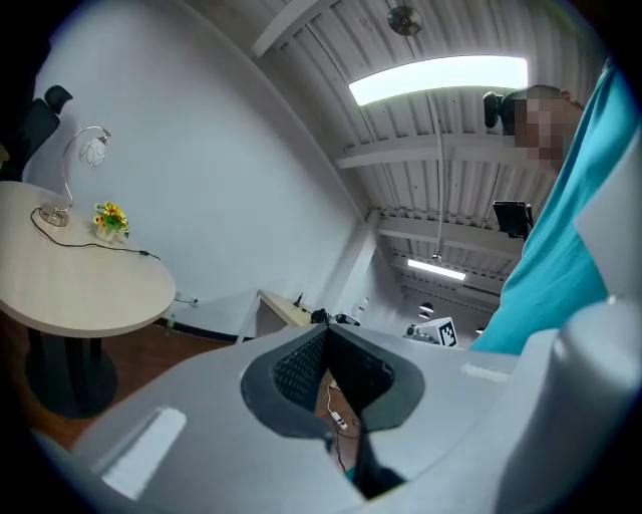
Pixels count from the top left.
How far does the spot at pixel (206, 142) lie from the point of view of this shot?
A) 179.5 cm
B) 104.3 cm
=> B
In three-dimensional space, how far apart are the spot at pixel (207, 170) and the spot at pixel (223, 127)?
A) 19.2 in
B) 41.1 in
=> A
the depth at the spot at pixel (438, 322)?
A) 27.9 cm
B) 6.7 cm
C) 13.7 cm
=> A
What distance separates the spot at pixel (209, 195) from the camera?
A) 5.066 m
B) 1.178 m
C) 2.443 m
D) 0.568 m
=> B
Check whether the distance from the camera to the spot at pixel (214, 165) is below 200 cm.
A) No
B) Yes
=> B
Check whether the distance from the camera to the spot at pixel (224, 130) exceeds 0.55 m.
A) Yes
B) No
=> A
